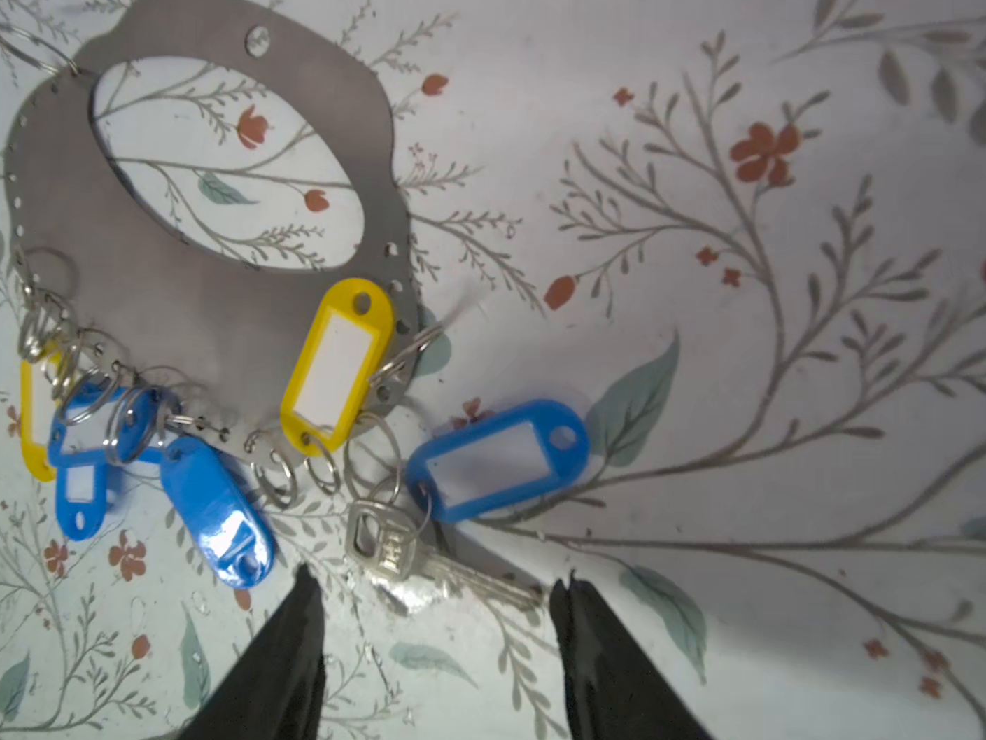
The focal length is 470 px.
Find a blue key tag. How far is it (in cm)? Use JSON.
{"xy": [517, 457], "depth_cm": 11.9}
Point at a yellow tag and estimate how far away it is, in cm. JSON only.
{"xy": [345, 348], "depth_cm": 13.0}
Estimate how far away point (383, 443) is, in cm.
13.2
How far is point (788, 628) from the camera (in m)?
0.103
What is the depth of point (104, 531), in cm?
16.5
